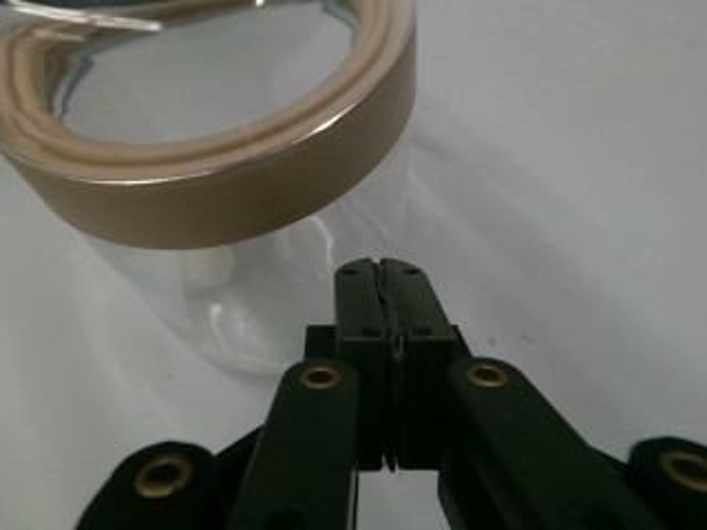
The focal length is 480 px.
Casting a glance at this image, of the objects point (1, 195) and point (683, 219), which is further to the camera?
point (1, 195)

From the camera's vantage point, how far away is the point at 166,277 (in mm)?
162

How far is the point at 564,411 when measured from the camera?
13.6cm

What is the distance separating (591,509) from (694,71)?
0.221 m

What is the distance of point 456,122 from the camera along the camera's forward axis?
195 millimetres

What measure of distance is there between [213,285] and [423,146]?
0.316ft

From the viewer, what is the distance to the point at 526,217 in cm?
17.0

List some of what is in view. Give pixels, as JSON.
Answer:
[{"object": "glass wall", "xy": [233, 288]}]

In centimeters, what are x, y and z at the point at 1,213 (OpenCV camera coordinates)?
(-14.0, -2.1, 18.4)

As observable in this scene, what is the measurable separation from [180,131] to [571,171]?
0.512 feet

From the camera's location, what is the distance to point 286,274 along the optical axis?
0.533ft

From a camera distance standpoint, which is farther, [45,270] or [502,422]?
[45,270]

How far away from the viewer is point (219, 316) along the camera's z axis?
15.4cm

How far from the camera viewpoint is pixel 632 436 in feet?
0.435

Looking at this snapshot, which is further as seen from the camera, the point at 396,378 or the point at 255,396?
the point at 255,396

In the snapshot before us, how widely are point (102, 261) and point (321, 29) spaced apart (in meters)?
0.150

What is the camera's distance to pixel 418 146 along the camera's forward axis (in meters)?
0.190

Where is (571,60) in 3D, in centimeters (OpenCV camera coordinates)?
(9.4, -8.9, 21.1)
